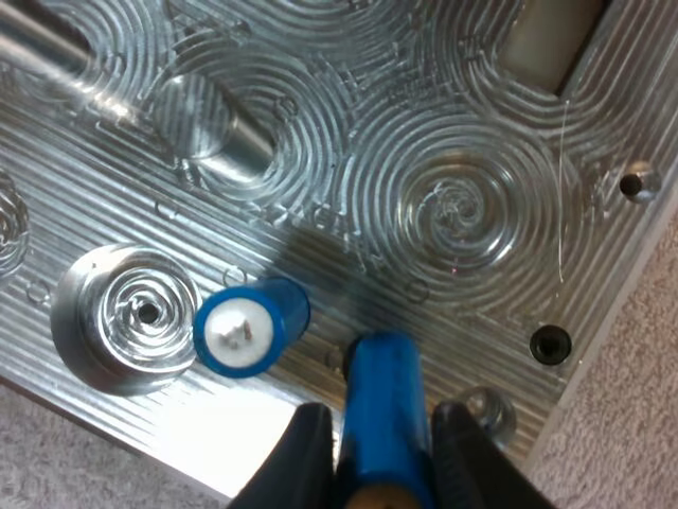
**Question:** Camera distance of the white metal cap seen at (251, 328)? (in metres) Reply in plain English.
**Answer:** The distance from the camera to the white metal cap seen at (251, 328) is 0.125 m.

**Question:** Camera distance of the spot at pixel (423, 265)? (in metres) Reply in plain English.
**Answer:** The distance from the camera to the spot at pixel (423, 265) is 0.170 m.

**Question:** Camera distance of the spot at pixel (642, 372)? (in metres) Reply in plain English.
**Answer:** The distance from the camera to the spot at pixel (642, 372) is 0.225 m.

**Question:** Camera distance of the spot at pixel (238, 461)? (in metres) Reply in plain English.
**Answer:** The distance from the camera to the spot at pixel (238, 461) is 0.174 m.

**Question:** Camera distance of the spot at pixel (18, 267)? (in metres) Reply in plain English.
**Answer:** The distance from the camera to the spot at pixel (18, 267) is 0.174 m.

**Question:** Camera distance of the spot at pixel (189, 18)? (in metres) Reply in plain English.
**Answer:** The distance from the camera to the spot at pixel (189, 18) is 0.169 m.

